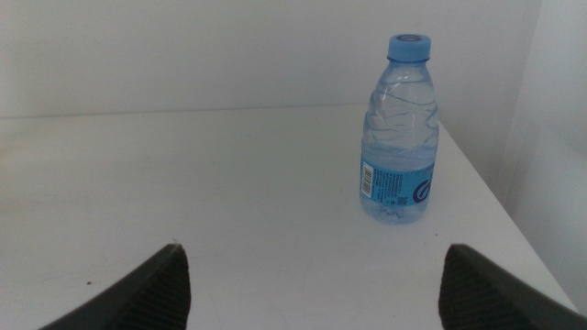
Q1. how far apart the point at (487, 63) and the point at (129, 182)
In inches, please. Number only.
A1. 21

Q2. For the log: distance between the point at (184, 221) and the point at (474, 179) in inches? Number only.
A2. 12

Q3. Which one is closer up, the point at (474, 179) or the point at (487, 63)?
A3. point at (474, 179)

